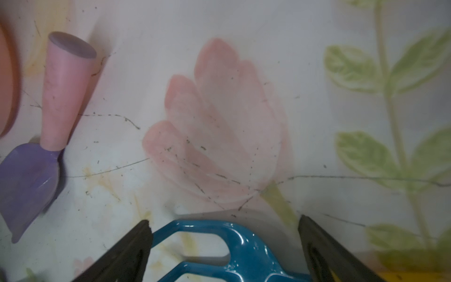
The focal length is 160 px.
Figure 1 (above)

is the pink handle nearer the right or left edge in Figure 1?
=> left
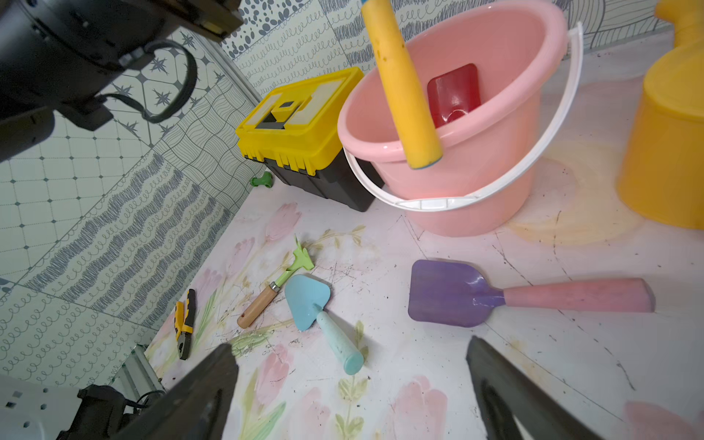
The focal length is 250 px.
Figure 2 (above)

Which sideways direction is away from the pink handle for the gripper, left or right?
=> left
